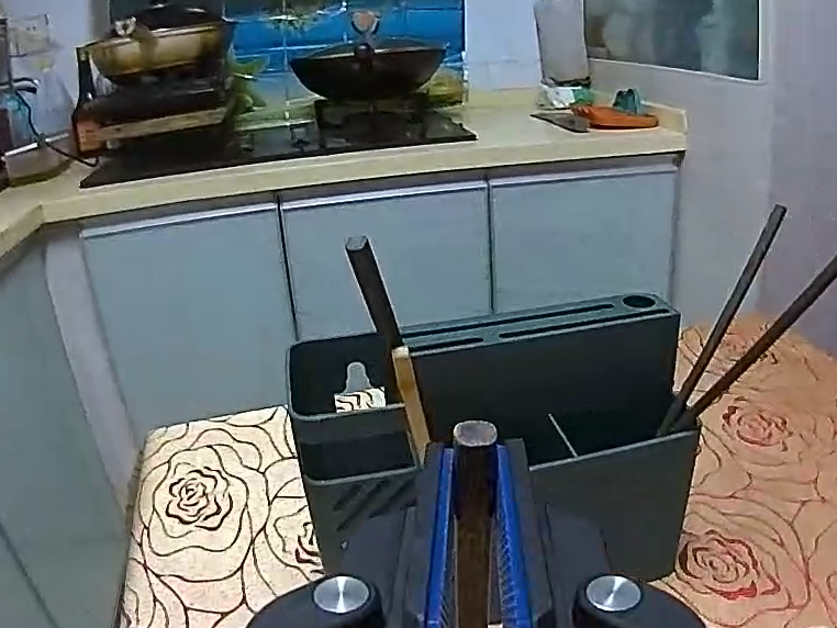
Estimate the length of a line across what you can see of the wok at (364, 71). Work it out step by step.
Actual span ≈ 28.0 cm
Endpoints: (297, 79), (438, 64)
Span in the image = √((438 − 297)² + (79 − 64)²) = 142 px
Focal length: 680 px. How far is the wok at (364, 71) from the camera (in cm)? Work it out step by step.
Distance = focal length × actual span / span in the image = 680 × 28.0 / 142 = 134.1 cm
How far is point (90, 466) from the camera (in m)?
1.127
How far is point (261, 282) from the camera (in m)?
1.144
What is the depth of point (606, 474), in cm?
33.4
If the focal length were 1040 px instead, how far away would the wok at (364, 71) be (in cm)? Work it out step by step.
Distance = focal length × actual span / span in the image = 1040 × 28.0 / 142 = 205.1 cm
